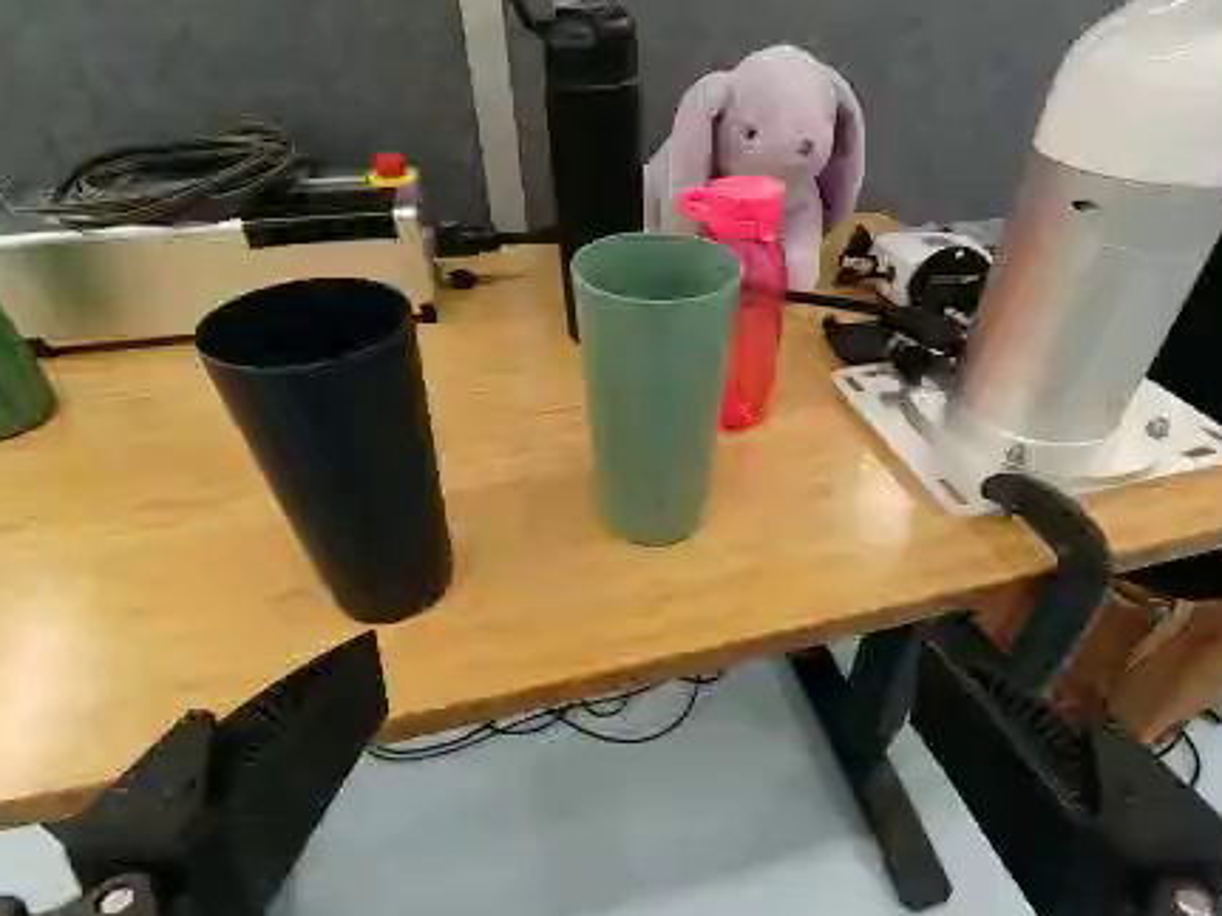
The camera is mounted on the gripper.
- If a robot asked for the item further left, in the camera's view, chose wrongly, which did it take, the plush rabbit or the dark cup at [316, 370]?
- The plush rabbit
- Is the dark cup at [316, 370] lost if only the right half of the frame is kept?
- Yes
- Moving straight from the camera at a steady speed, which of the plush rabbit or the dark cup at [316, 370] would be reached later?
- The plush rabbit
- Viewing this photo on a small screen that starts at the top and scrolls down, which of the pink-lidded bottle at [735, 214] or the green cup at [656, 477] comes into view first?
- The pink-lidded bottle
